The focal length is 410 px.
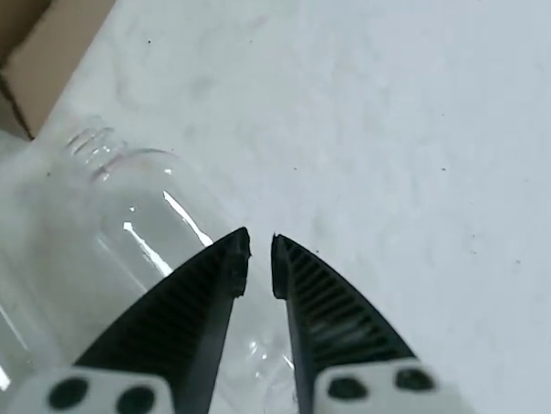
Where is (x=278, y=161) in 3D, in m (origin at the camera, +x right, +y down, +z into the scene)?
(0.001, -0.020, 0.184)

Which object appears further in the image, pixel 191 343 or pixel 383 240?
pixel 383 240

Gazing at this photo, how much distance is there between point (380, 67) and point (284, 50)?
5.3cm

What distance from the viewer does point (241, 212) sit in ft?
0.568

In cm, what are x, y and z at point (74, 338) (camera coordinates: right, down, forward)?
(-6.9, 4.5, 14.3)

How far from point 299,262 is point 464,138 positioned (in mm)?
151

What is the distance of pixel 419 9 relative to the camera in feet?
0.742

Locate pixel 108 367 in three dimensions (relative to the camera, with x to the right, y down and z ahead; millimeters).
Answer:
(-33, 31, 82)

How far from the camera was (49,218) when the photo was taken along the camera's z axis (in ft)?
0.486

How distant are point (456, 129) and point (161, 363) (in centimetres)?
19.8

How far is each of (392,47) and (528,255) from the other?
13.5 cm

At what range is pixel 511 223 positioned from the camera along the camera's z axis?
0.741ft

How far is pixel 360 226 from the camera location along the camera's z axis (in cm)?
19.3

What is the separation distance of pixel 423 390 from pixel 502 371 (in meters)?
0.163

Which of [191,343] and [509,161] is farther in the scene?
[509,161]

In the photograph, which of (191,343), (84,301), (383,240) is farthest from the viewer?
(383,240)

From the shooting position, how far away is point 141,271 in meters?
0.155

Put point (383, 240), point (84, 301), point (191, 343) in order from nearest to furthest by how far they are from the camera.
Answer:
point (191, 343) → point (84, 301) → point (383, 240)

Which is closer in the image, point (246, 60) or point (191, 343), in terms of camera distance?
point (191, 343)

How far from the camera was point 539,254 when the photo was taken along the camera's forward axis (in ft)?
0.749

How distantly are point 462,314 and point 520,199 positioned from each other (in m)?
0.078

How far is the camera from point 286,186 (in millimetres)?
183

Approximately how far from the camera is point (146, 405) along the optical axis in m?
0.073
